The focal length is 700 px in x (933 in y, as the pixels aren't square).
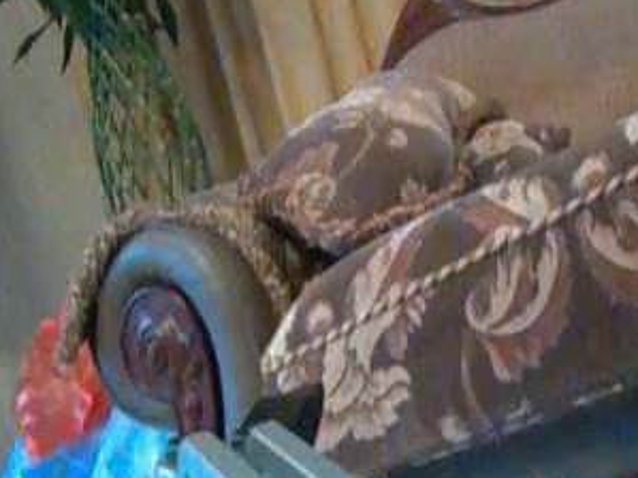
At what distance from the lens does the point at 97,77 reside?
2176 millimetres

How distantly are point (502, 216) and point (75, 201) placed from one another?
90.66 inches

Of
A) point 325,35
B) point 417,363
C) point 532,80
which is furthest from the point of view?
point 325,35

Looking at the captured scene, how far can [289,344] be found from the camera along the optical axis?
3.166 ft

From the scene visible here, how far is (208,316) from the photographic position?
1.09 meters

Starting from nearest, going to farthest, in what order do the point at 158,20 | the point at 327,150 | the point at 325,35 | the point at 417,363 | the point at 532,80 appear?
the point at 417,363, the point at 327,150, the point at 532,80, the point at 158,20, the point at 325,35

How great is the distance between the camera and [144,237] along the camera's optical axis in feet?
3.68

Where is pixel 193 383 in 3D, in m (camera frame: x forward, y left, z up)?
(1.112, 0.182, -0.161)

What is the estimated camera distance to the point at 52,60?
9.248ft

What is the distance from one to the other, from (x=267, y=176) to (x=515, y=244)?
456 mm

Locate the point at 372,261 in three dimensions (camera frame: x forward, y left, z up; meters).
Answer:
(0.928, -0.074, -0.022)

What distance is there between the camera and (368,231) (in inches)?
39.54

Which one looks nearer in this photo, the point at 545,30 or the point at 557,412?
the point at 557,412

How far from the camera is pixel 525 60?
1.62 metres

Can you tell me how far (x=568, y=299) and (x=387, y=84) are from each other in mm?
673

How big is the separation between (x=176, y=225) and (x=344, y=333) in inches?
12.97

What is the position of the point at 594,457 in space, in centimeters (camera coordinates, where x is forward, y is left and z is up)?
(84.6, -34.9, -21.0)

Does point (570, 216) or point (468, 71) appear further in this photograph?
point (468, 71)

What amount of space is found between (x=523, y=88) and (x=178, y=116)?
1161 mm

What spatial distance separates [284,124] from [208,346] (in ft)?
5.86

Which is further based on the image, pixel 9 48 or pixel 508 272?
pixel 9 48

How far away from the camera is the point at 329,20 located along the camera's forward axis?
2651 millimetres

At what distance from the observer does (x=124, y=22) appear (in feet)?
7.15
